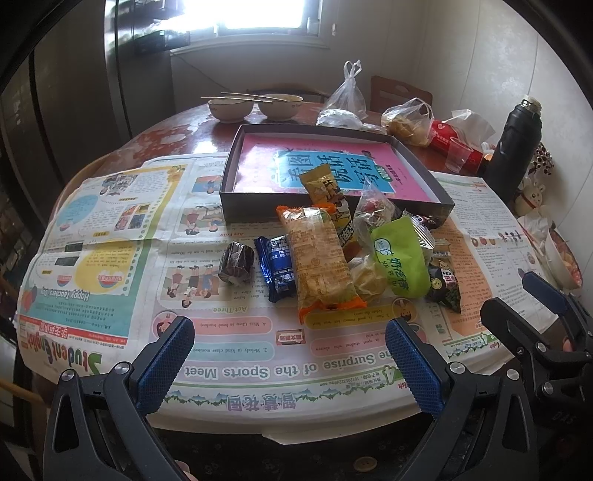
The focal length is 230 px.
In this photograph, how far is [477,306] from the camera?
19.7 centimetres

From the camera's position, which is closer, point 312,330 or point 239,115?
point 312,330

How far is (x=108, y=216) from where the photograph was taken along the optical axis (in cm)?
24.0

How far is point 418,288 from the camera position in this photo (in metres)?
0.17

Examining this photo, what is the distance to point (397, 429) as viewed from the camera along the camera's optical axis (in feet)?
0.43

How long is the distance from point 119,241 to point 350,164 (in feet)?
1.15

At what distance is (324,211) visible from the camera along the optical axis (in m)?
0.19

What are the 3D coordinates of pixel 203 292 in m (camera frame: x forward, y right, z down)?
(0.191, -0.079, 0.035)

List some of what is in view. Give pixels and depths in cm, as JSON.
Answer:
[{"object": "dark round cake", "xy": [236, 263], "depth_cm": 18.5}, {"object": "green pouch", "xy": [402, 255], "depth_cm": 16.3}, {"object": "blue wafer bar", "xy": [278, 268], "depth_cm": 19.0}, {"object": "orange cracker pack", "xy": [319, 259], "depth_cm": 16.4}, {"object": "black pea bag", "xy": [445, 285], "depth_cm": 17.9}, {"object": "shallow dark box", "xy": [233, 163], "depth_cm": 29.7}]

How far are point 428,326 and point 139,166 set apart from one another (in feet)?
1.64

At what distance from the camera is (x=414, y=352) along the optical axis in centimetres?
7.7

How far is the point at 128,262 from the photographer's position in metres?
0.20

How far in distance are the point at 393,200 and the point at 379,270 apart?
10.8 centimetres

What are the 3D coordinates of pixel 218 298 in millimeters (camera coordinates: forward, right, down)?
(190, -64, 39)

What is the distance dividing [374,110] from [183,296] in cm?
133.5

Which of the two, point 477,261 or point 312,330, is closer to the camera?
point 312,330

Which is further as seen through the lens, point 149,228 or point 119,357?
point 149,228

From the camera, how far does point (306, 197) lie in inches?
9.09
